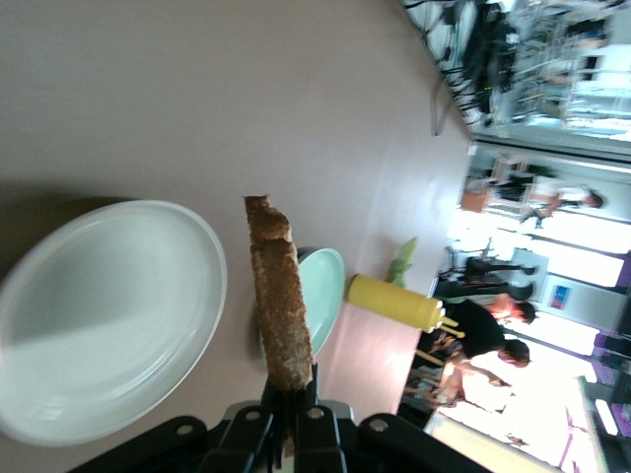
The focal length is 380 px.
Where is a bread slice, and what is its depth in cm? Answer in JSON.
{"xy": [286, 335], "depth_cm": 13.1}
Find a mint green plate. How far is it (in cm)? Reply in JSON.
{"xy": [320, 265], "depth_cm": 59.2}
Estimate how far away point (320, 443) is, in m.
0.097
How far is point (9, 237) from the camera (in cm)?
24.2
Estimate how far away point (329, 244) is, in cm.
62.6
